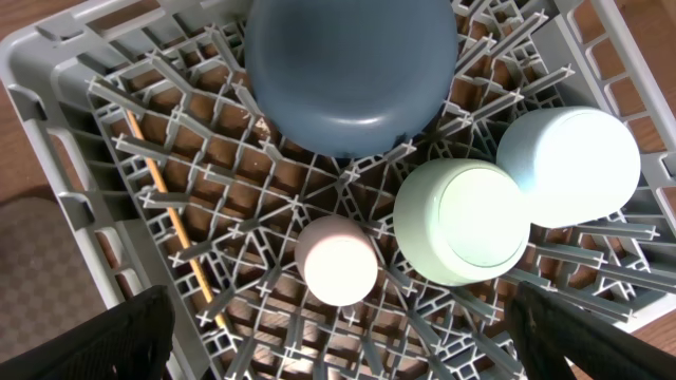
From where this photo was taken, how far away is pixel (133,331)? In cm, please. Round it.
Around 8 cm.
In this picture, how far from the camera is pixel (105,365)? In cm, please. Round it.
Depth: 7 cm.
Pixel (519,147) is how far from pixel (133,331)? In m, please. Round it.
0.33 m
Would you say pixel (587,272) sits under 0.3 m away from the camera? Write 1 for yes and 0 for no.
0
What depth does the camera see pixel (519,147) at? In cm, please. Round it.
I'd say 31 cm.
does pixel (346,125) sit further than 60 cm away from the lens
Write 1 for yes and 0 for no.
0
